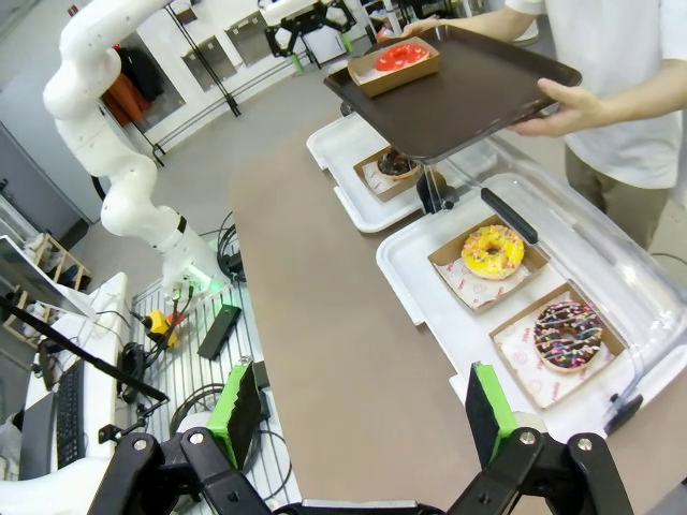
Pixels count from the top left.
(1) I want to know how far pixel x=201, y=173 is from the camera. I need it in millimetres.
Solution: That's 3326 mm.
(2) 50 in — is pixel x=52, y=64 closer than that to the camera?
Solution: Nope
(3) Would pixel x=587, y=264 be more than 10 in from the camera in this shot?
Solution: Yep
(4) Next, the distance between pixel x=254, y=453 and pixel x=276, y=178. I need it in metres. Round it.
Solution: It's about 0.68 m.
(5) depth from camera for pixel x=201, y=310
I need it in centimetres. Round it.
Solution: Around 102 cm.
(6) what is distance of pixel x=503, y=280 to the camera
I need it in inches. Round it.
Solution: It's about 21 in away.
